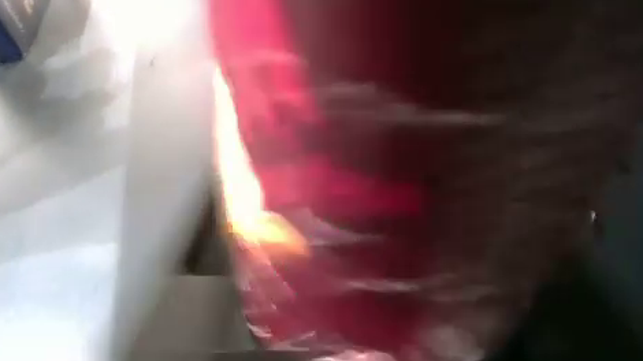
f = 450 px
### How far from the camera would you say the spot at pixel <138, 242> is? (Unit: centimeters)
Close to 20.1 cm.

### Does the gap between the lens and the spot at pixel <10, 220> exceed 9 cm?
yes

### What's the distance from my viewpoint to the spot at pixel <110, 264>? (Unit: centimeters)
19.4 cm.

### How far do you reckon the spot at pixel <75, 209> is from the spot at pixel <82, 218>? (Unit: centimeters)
Approximately 0.8 cm.

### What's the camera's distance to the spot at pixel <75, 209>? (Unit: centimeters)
I'd estimate 21.8 cm.

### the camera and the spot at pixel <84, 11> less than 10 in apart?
no

